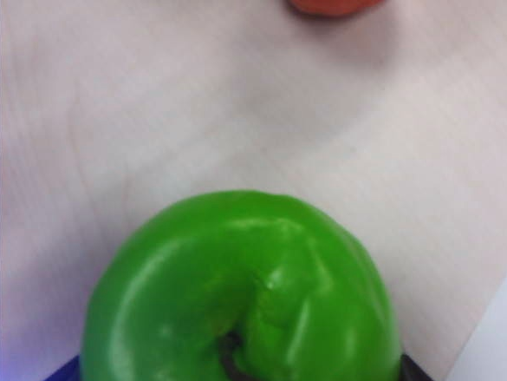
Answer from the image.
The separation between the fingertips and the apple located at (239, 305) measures 0.018 meters.
